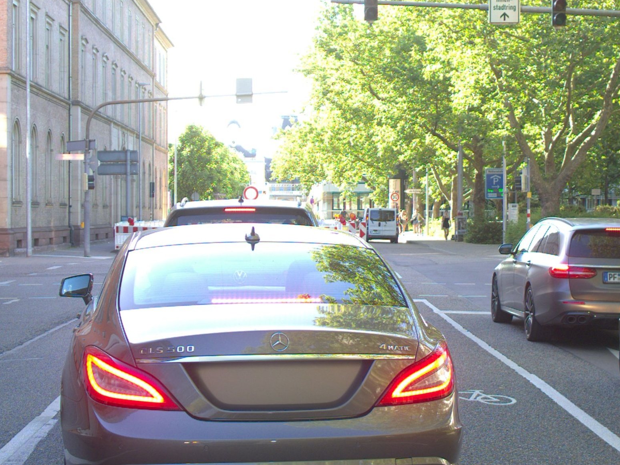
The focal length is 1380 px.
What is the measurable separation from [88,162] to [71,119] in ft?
10.1

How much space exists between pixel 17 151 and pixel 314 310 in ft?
129

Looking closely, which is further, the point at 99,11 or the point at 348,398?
the point at 99,11

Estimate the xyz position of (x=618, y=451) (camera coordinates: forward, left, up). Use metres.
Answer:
(8.97, -2.01, -1.42)

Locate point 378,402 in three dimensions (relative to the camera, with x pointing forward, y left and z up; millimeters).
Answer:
(5738, -286, -706)

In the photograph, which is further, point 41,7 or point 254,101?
point 254,101

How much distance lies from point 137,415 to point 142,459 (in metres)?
0.20

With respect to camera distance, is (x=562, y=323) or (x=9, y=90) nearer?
(x=562, y=323)

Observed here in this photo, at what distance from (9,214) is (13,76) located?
4.39 meters

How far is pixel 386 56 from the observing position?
70.6 metres

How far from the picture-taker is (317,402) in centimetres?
579

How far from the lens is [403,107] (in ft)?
230

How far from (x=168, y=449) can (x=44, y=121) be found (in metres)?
44.2

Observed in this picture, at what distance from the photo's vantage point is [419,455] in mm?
5713

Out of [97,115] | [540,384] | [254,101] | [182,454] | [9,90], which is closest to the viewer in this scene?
[182,454]

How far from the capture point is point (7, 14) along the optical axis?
44.2 m

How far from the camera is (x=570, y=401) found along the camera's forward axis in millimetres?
11118

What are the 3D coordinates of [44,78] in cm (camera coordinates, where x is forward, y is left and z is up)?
(4962, 958, 552)

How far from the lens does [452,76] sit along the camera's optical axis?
214ft

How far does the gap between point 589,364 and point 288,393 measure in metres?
8.99

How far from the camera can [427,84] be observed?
216 feet

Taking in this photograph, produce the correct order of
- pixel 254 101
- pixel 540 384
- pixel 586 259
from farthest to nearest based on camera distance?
pixel 254 101, pixel 586 259, pixel 540 384

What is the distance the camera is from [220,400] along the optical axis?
18.0ft
